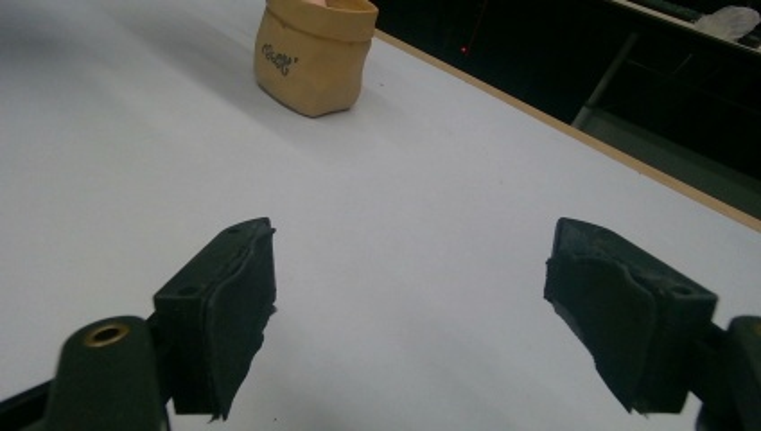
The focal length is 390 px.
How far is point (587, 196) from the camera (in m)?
0.303
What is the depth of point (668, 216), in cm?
31.4
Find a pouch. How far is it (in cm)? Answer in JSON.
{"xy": [311, 56], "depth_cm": 25.9}
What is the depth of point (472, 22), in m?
1.839
